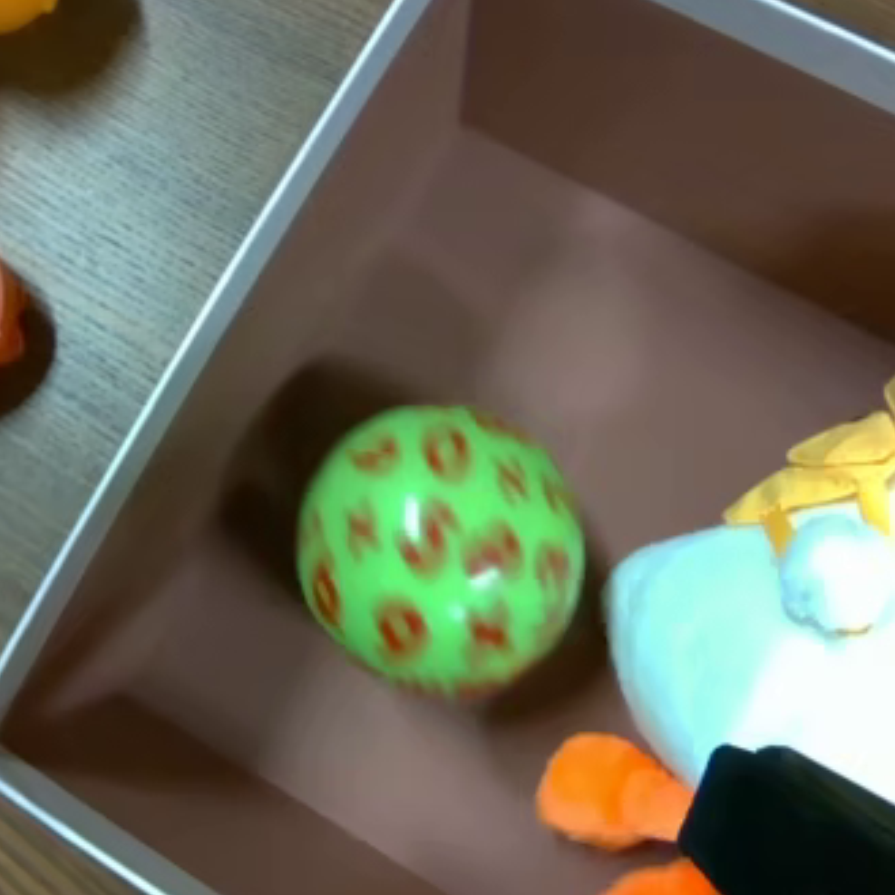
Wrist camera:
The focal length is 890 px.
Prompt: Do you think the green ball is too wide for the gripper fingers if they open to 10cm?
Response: nope

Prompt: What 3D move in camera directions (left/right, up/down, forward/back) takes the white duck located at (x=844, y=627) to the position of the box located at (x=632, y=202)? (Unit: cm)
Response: 1.0 to the left, 10.2 up, 8.5 forward

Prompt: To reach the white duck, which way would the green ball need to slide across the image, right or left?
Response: right

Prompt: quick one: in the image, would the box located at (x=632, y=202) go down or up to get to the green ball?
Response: down

